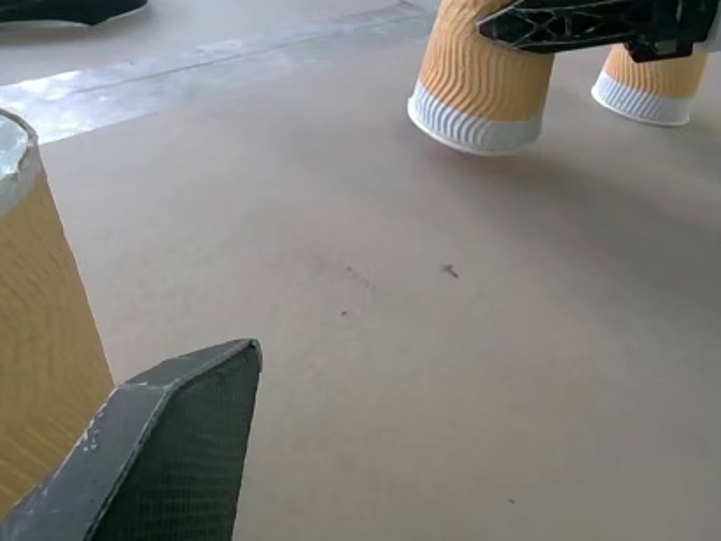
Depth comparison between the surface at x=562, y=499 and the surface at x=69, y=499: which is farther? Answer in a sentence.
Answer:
The surface at x=562, y=499 is further away.
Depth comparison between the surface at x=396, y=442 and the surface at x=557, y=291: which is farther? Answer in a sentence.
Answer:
The surface at x=557, y=291 is further away.
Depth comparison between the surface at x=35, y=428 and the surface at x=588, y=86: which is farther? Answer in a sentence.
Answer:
The surface at x=588, y=86 is further away.
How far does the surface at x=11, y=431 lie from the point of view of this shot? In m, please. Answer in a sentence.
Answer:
I'd estimate 0.138 m.
